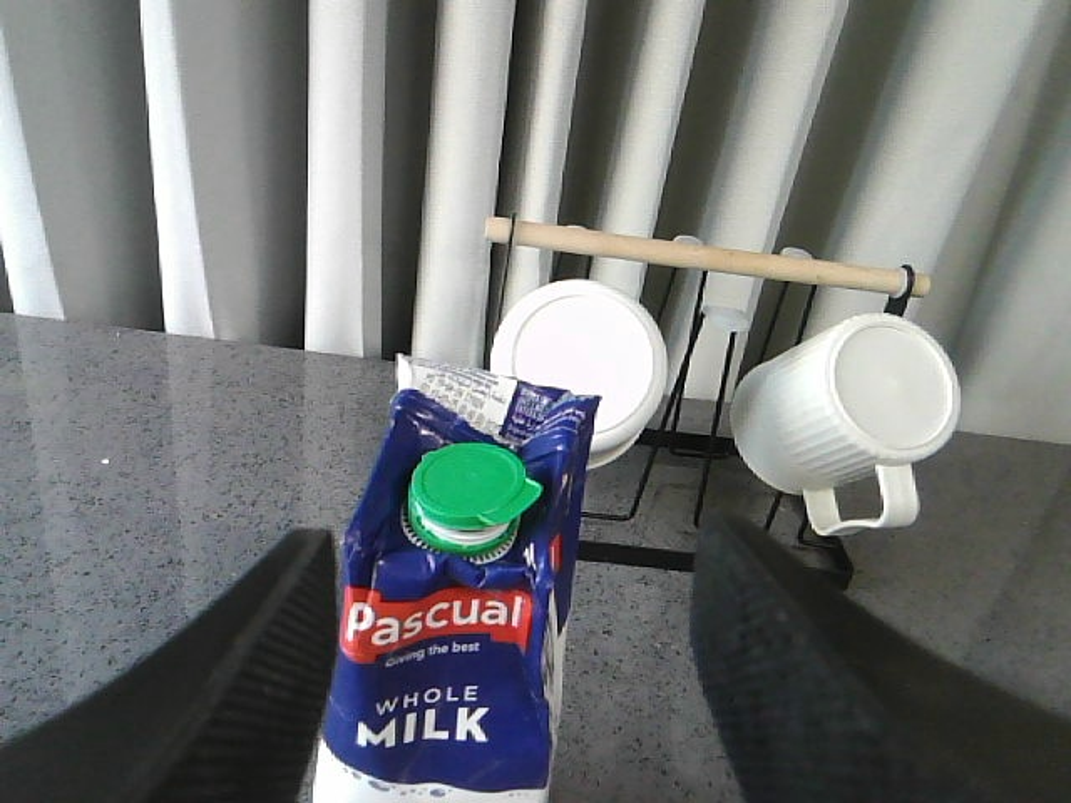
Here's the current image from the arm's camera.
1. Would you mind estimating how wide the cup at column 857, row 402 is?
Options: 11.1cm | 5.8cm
11.1cm
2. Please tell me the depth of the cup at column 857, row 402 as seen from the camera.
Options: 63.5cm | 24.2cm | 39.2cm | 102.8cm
39.2cm
